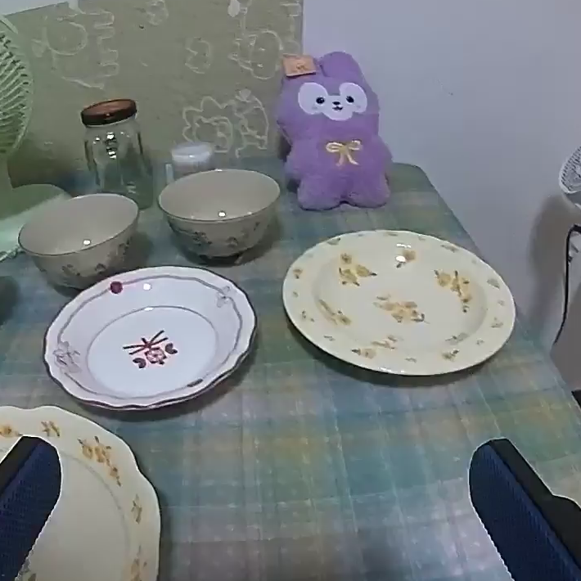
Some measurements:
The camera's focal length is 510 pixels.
Prompt: Would a 20 centimetres slot accommodate the purple plush toy widthwise?
Response: yes

Prompt: Q: distance between the smaller yellow-flowered plate at [396, 302] and the purple plush toy at [328, 114], in cm?
Response: 27.6 centimetres

Prompt: What's the depth of the purple plush toy in this frame, in cm?
Response: 60.2 centimetres

